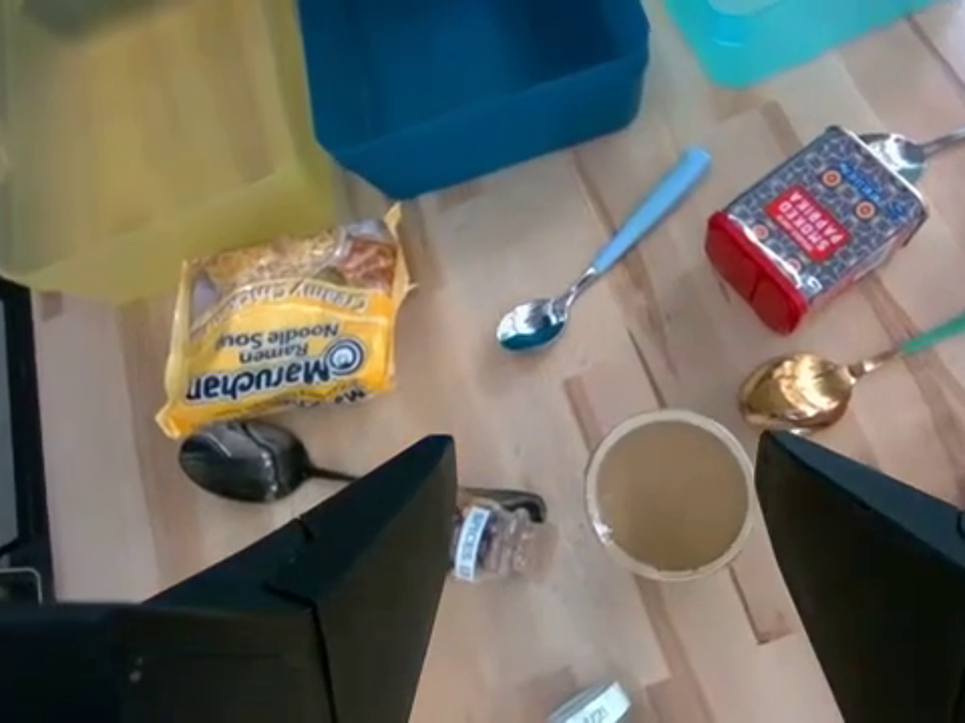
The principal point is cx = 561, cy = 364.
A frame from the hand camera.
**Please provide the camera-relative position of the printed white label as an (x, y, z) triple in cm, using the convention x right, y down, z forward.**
(-4.0, 8.6, 30.2)

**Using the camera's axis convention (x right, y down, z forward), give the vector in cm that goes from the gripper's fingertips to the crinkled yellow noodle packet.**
(-15.3, -3.8, 23.6)

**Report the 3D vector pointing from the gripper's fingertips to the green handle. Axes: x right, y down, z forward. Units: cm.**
(17.4, -2.7, 21.7)

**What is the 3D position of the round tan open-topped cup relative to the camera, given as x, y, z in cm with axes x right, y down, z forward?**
(3.8, 4.7, 22.6)

